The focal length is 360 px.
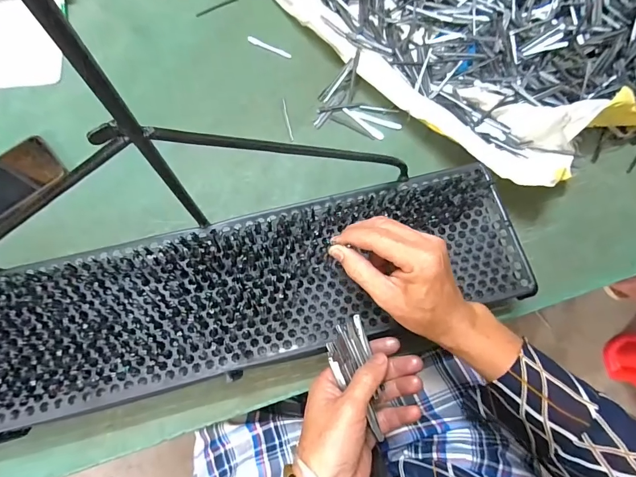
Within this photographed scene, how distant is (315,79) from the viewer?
19.59 inches

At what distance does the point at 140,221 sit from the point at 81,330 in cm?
16.9

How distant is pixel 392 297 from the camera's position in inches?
11.44

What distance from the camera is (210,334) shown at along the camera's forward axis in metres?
0.336

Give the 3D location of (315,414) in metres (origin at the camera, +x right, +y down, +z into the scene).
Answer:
(-0.002, 0.137, 0.283)

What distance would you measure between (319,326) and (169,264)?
155 mm

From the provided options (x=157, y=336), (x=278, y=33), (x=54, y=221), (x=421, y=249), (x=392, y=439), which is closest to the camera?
(x=421, y=249)

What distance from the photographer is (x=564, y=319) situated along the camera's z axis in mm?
1001

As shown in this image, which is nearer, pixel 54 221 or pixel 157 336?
pixel 157 336

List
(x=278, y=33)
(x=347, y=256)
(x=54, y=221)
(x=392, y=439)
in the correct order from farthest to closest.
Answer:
(x=278, y=33) → (x=54, y=221) → (x=392, y=439) → (x=347, y=256)

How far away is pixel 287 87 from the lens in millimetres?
499

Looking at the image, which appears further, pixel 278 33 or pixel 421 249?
pixel 278 33

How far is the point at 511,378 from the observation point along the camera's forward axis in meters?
0.278

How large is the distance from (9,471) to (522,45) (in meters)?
0.771

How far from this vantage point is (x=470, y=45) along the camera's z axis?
48.9 cm

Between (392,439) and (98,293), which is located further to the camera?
(392,439)

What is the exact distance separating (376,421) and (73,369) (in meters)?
0.264

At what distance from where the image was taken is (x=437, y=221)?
37.3 centimetres

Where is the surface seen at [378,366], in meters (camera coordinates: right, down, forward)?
(0.051, 0.106, 0.303)

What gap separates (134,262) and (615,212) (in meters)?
0.548

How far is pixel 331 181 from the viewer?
454mm

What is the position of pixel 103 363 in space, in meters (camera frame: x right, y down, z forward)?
(-0.189, 0.110, 0.321)

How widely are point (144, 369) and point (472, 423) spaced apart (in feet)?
1.132
